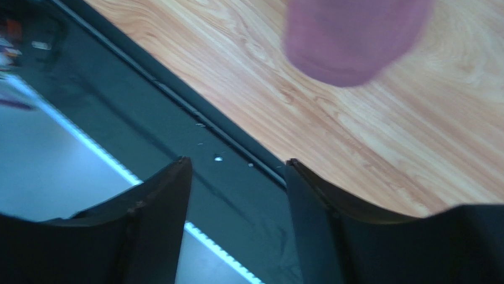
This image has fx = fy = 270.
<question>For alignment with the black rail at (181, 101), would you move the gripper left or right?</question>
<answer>Left</answer>
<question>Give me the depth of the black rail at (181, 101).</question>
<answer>12.4 inches</answer>
